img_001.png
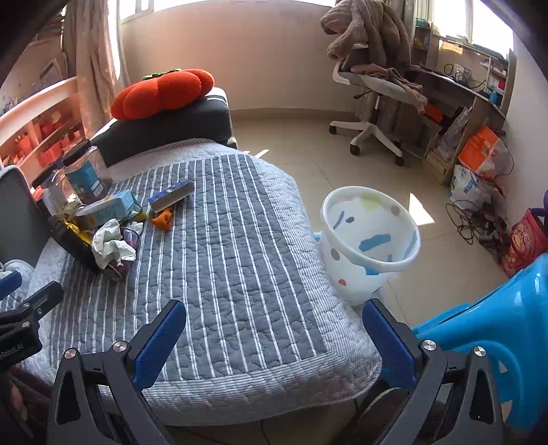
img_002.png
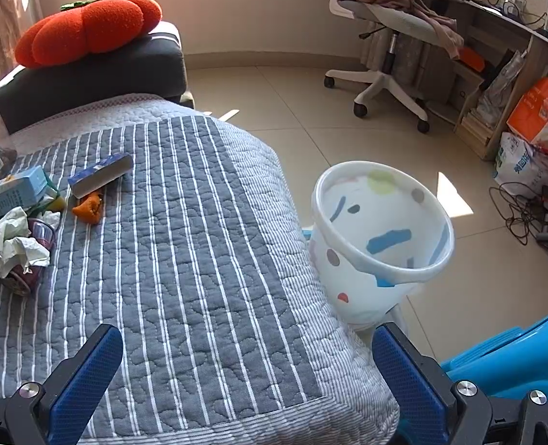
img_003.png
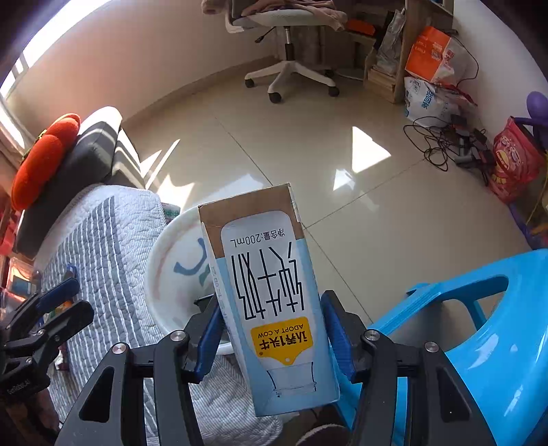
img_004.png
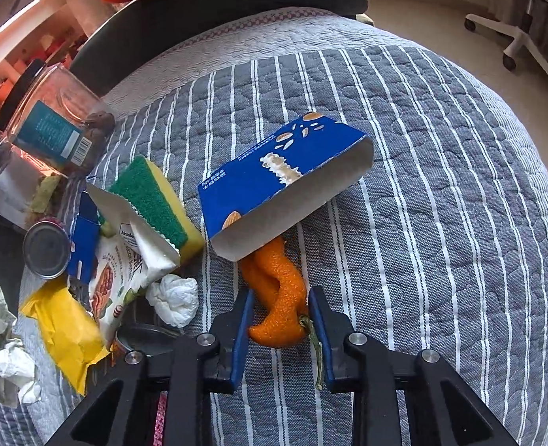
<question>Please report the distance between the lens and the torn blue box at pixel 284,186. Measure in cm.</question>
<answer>11.1</answer>
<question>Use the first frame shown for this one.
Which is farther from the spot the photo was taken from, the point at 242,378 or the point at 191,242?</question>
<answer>point at 191,242</answer>
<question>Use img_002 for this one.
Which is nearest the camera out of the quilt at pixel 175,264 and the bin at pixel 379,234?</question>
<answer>quilt</answer>
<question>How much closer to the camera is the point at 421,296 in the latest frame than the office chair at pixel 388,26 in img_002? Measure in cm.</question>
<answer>78.7</answer>
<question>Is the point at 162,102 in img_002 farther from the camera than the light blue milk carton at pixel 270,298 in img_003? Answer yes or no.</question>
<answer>yes</answer>
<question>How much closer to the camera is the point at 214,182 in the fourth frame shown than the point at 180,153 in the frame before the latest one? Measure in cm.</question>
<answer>68.6</answer>
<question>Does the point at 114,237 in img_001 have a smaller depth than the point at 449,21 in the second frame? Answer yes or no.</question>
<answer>yes</answer>
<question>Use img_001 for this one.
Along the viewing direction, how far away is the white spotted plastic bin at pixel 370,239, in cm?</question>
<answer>45.2</answer>
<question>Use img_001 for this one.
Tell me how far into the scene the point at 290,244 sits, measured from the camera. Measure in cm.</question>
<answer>33.7</answer>
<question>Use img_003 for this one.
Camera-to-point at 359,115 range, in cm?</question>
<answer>80.1</answer>
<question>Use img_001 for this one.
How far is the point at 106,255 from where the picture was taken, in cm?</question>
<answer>23.2</answer>
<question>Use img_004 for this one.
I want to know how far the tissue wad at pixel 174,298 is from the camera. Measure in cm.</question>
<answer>13.4</answer>
